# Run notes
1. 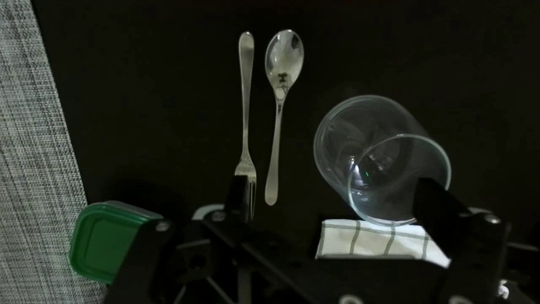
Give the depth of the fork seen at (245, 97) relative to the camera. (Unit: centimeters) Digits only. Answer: 28.7
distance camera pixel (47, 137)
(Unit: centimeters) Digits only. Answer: 29.5
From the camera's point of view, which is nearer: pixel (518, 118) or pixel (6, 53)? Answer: pixel (6, 53)
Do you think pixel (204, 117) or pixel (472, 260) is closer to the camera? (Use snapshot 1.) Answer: pixel (472, 260)
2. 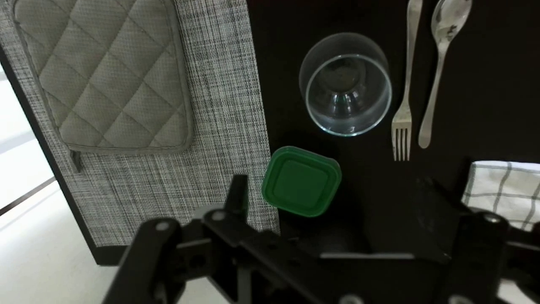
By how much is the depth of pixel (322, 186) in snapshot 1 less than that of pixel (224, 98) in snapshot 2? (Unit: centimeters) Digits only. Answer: 6.4
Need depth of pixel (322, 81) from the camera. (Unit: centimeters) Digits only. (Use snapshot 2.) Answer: 36.2
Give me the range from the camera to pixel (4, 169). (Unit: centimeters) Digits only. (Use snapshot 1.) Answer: 30.5
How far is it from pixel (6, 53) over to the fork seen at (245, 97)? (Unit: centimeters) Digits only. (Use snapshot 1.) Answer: 20.7
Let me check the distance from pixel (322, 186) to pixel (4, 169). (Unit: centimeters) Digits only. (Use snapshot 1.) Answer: 31.9
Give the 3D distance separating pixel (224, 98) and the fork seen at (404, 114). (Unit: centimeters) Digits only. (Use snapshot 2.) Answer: 22.0
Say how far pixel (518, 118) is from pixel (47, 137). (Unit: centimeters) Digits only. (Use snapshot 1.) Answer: 45.9
